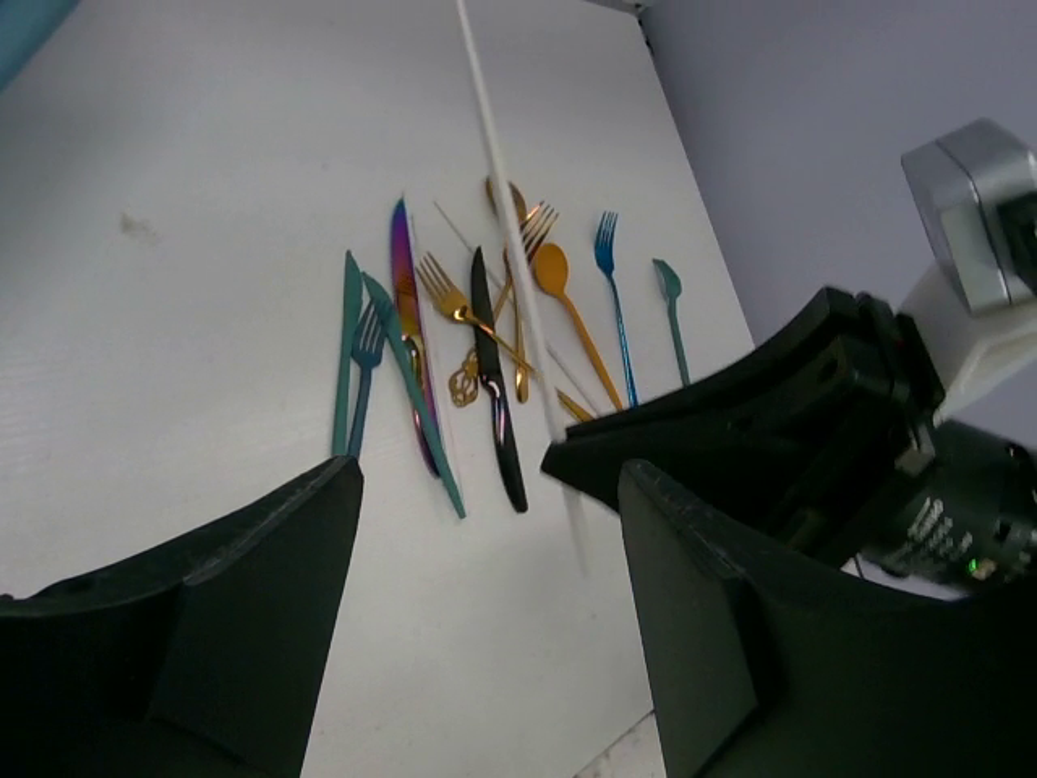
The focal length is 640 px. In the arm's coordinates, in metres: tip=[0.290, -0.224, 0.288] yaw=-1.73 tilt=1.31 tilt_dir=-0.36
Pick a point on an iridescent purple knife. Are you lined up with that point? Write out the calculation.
Iridescent purple knife: at (401, 258)
Spot straight below the gripper: (209, 564)
Error right in the picture ≈ 0.094 m
Error up in the picture ≈ 0.229 m
Picture right, in the arm's axes = (cos(yaw), sin(yaw)) = (cos(-1.73), sin(-1.73)) = (-0.159, -0.987)
Picture up, in the arm's axes = (-sin(yaw), cos(yaw)) = (0.987, -0.159)
Move = error right × picture right + error up × picture up = 0.094 × (-0.159, -0.987) + 0.229 × (0.987, -0.159) = (0.211, -0.129) m
New position = tip + move = (0.290, -0.224) + (0.211, -0.129) = (0.501, -0.353) m
Distance to move = √(0.211² + (-0.129)²) = 0.247 m
Lined up (within 0.02 m)? 0.247 ≥ 0.02, so no
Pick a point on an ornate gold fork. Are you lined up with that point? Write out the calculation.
Ornate gold fork: at (451, 303)
Spot straight below the gripper: (209, 564)
Error right in the picture ≈ 0.140 m
Error up in the picture ≈ 0.206 m
Picture right, in the arm's axes = (cos(yaw), sin(yaw)) = (cos(-1.73), sin(-1.73)) = (-0.159, -0.987)
Picture up, in the arm's axes = (-sin(yaw), cos(yaw)) = (0.987, -0.159)
Move = error right × picture right + error up × picture up = 0.140 × (-0.159, -0.987) + 0.206 × (0.987, -0.159) = (0.181, -0.171) m
New position = tip + move = (0.290, -0.224) + (0.181, -0.171) = (0.471, -0.395) m
Distance to move = √(0.181² + (-0.171)²) = 0.249 m
Lined up (within 0.02 m)? 0.249 ≥ 0.02, so no
